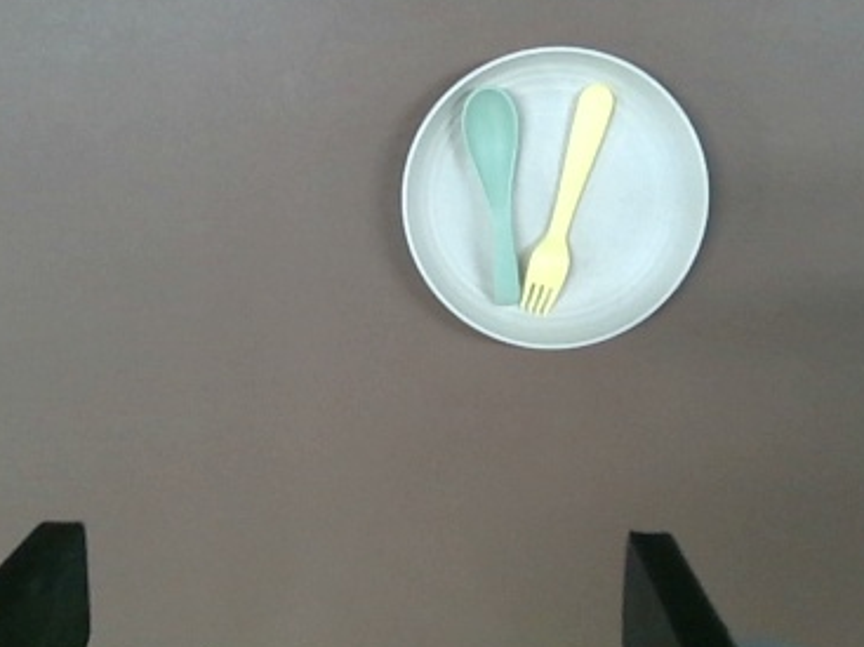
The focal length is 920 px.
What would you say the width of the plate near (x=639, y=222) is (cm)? 20 cm
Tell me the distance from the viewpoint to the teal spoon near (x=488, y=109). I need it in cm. 60 cm
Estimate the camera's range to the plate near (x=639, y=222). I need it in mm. 617 mm
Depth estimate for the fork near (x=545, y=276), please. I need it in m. 0.62 m
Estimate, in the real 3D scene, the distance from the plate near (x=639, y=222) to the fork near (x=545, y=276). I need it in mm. 73 mm
